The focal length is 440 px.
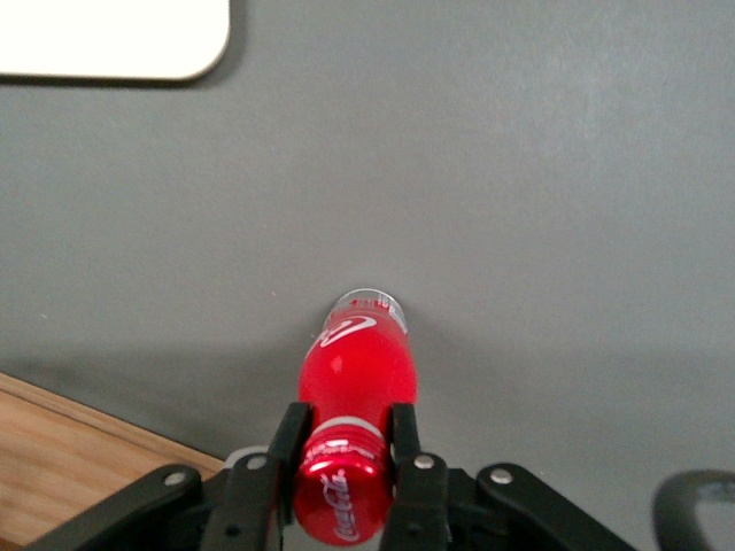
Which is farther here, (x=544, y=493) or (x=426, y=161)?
(x=426, y=161)

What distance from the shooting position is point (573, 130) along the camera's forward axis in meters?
0.286

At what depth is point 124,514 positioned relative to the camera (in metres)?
0.090

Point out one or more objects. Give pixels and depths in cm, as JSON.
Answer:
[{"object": "coke bottle", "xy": [354, 385], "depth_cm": 15.8}]

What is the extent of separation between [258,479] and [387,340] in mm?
99

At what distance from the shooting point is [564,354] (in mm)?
306

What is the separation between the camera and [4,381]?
297 mm

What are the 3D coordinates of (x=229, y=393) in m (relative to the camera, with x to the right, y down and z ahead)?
(-0.101, 0.082, 0.310)

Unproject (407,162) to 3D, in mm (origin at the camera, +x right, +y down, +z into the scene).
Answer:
(22, -74, 289)

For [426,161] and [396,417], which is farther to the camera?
[426,161]

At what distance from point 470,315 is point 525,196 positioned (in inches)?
3.42

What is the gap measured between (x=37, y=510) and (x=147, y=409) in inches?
3.75

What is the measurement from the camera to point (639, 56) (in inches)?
11.01

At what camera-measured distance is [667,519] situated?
32.4 cm

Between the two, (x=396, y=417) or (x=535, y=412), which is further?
(x=535, y=412)

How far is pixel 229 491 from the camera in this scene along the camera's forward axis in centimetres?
9.7

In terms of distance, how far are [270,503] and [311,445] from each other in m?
0.029

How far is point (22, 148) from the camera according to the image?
28.7 cm
